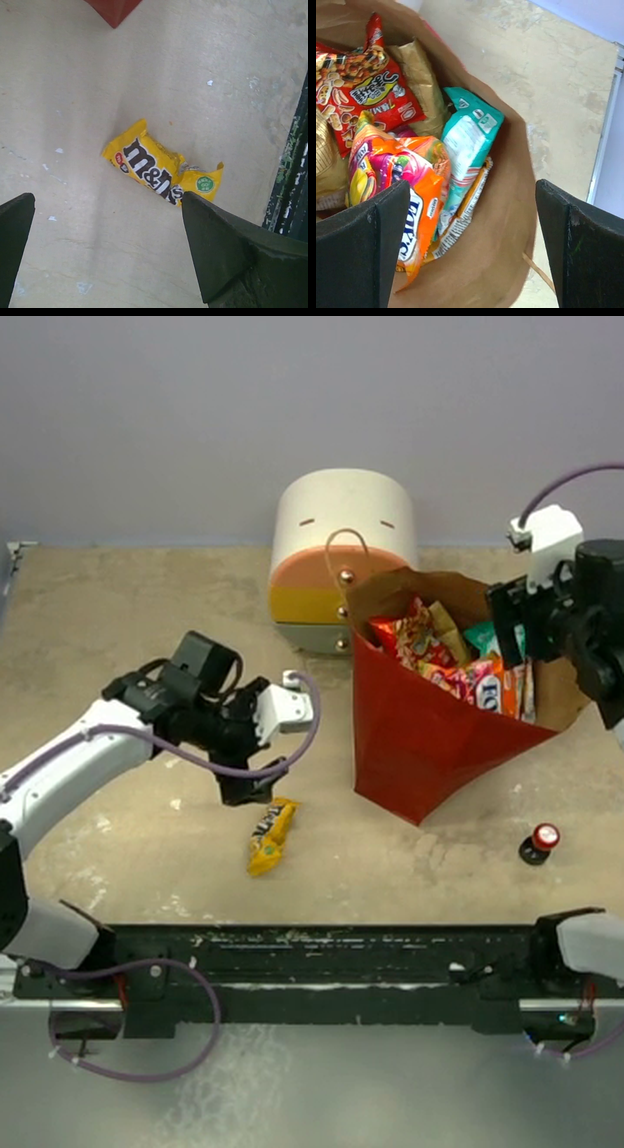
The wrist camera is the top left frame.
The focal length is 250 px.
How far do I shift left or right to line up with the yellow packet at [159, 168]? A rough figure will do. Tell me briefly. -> 4 centimetres to the right, more or less.
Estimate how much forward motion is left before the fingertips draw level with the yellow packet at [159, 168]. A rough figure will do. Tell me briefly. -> Roughly 6 centimetres ahead of the tips.
